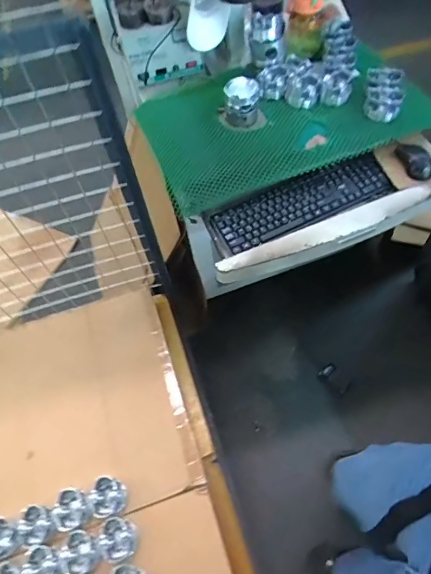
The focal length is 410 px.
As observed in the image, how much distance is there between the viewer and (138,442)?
98.1 centimetres

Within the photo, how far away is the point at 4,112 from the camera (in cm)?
70.6

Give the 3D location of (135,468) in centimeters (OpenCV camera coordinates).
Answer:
(-19.1, 43.0, 96.6)

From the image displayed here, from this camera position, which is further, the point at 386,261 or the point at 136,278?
the point at 386,261

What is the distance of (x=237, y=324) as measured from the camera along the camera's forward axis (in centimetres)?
144.5

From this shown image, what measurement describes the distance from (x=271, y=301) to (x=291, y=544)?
0.75 m

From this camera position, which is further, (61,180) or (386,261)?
(386,261)

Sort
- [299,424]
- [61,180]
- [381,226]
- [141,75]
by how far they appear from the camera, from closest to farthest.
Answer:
[61,180]
[381,226]
[141,75]
[299,424]

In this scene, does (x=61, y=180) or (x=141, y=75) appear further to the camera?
(x=141, y=75)

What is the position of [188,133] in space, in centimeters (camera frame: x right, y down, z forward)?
(-6.7, -38.0, 100.6)

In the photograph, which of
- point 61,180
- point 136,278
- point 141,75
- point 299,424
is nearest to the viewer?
point 61,180

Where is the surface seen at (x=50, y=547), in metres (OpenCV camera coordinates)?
(-0.351, 0.555, 0.867)

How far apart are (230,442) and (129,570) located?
54.1 centimetres

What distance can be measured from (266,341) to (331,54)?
894 mm

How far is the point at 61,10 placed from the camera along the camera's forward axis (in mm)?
597

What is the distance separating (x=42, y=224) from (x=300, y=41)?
79.8 cm

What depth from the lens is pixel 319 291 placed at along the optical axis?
148.4cm

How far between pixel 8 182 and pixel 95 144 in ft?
0.64

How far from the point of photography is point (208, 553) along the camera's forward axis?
884mm

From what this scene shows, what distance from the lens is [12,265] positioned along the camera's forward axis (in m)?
1.00

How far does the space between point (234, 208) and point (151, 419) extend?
21.72 inches

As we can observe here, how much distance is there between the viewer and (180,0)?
1029 millimetres

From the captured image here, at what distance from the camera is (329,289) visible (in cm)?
148.3
